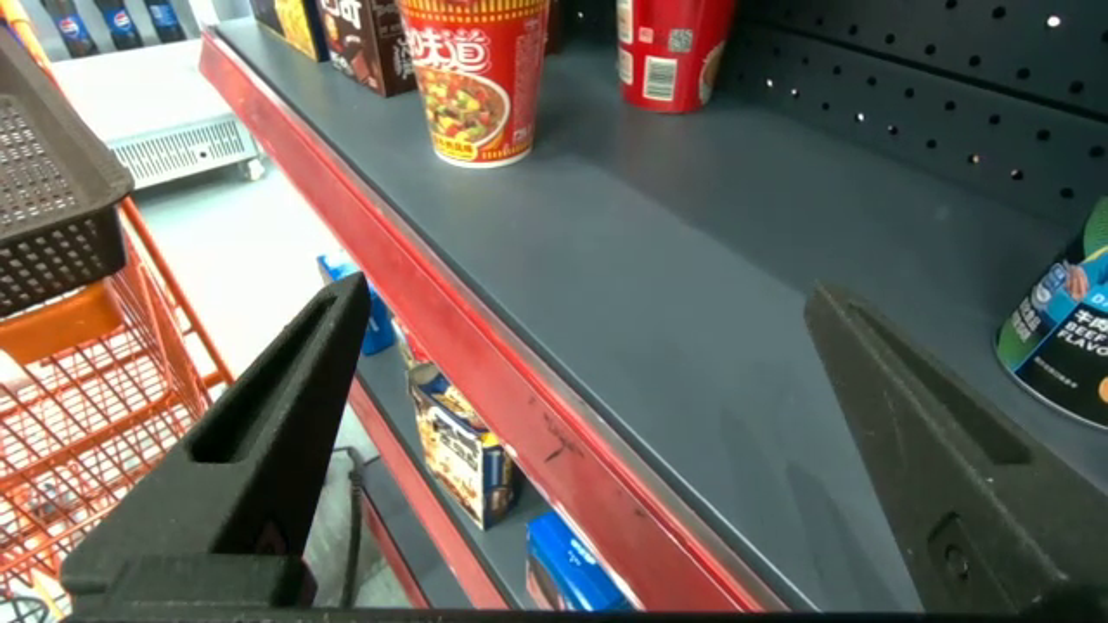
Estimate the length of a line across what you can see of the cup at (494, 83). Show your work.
True size ≈ 7.8 cm
Opposite edges: (418, 83), (539, 83)
Apparent size = 539 - 418 = 121 px
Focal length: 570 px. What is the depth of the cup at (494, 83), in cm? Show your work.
Depth = focal length · true size / apparent size = 570 · 7.8 / 121 = 36.7 cm
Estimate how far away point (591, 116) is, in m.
0.447
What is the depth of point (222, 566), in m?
0.061
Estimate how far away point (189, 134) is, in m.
1.712
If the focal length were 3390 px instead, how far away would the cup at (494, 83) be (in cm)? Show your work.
Depth = focal length · true size / apparent size = 3390 · 7.8 / 121 = 218.5 cm
